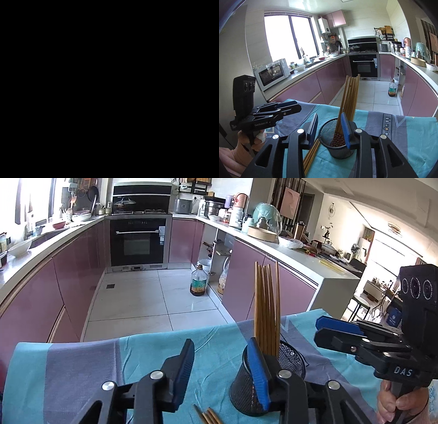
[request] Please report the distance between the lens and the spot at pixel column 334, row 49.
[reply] 2.22 metres
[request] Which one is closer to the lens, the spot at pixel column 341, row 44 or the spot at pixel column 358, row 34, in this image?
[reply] the spot at pixel column 358, row 34
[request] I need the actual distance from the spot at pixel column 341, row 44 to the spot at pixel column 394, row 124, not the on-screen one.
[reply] 2.56 metres
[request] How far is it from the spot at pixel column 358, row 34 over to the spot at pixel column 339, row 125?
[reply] 2.58 metres
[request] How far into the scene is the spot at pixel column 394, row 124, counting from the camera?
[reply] 0.20 metres
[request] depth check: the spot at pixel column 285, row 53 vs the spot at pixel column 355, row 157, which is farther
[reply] the spot at pixel column 285, row 53
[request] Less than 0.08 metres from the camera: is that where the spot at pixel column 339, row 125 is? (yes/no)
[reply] no
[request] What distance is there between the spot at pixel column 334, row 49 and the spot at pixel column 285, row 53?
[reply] 1.47 metres
